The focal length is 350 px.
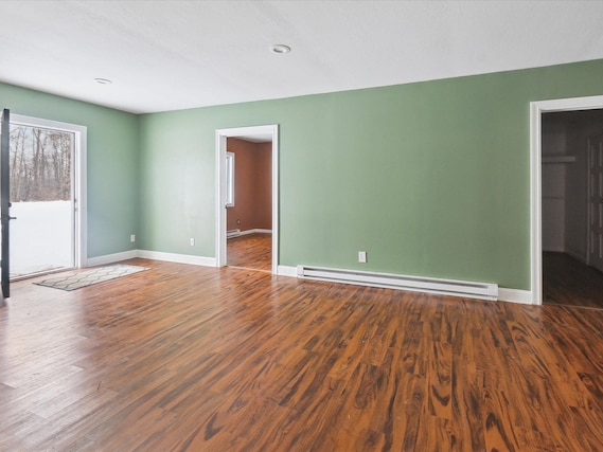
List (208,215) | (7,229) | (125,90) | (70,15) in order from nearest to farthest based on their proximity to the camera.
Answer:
1. (70,15)
2. (7,229)
3. (125,90)
4. (208,215)

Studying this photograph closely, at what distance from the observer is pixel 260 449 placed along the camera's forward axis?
1.59 meters

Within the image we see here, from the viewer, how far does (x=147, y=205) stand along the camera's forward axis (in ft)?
20.4

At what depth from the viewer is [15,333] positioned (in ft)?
9.73

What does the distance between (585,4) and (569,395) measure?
2.58 meters

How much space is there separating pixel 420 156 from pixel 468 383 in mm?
2709

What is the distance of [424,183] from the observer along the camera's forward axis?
409 cm

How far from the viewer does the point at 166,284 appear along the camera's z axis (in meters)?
4.54

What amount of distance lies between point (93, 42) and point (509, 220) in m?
4.38

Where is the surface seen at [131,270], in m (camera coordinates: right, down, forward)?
(-2.50, 0.66, 5.29)

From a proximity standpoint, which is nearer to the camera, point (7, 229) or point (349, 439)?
point (349, 439)

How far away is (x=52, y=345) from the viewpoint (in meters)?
2.74

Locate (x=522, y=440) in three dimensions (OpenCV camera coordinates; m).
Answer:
(1.03, 1.00, 1.60)

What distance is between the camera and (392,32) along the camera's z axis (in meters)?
2.84

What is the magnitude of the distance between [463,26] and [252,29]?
1670 millimetres

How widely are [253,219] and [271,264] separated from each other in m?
4.59

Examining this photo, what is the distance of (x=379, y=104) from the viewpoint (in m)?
4.29

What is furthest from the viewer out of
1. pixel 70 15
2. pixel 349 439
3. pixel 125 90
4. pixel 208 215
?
pixel 208 215

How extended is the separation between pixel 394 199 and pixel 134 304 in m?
3.14

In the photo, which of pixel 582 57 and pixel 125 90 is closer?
pixel 582 57

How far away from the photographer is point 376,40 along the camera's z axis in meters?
3.00

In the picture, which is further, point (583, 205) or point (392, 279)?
point (583, 205)

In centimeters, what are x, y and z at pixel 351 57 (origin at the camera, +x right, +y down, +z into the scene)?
(48, -163, 339)
